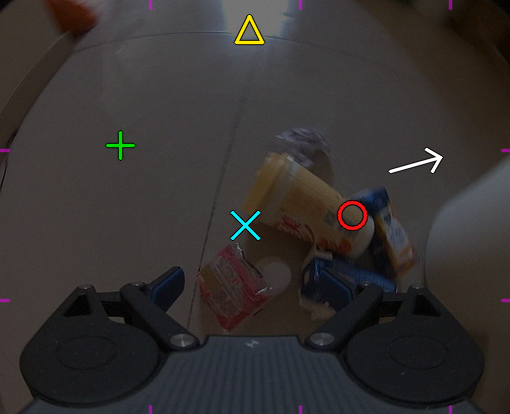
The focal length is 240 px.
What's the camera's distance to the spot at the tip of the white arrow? 33.1cm
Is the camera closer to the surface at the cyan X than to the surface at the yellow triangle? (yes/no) yes
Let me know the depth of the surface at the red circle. 22.8cm
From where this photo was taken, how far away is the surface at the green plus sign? 29.9cm
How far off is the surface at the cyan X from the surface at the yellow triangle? 40.7cm
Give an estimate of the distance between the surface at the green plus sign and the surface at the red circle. 32.0cm
